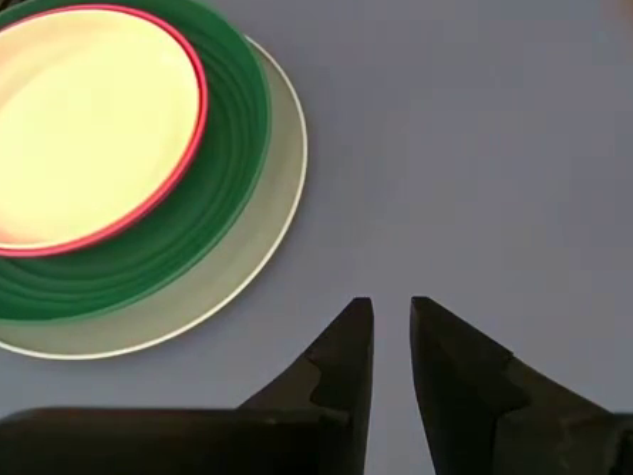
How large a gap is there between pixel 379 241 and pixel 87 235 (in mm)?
176

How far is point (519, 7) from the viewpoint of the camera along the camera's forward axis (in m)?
0.360

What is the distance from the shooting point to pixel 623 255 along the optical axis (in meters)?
0.286

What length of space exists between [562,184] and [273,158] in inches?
7.83

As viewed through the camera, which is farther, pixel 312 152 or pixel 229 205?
pixel 312 152

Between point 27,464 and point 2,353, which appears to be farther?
point 2,353

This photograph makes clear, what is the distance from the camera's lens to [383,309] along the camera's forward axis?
28.8 centimetres

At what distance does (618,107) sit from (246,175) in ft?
0.895

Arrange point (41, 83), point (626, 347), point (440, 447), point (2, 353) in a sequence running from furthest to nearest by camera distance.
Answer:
point (41, 83), point (2, 353), point (626, 347), point (440, 447)

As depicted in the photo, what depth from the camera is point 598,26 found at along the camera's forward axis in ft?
1.141

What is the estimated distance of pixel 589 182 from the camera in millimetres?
304

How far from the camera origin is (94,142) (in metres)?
0.324

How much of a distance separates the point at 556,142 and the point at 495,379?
30.3 centimetres

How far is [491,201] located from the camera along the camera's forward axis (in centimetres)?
30.6

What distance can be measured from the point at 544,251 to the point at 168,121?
0.265 metres

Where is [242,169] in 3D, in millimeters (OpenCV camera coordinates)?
(-47, -44, 303)

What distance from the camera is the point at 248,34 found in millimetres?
371

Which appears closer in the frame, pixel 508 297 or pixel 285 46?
pixel 508 297

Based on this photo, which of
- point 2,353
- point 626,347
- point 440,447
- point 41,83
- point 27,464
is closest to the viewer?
point 27,464

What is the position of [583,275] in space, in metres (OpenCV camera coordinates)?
(0.172, 0.024, 0.284)

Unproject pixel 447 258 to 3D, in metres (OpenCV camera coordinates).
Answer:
(0.085, 0.013, 0.295)

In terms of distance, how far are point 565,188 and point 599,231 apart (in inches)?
1.42

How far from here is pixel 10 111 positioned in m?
0.329
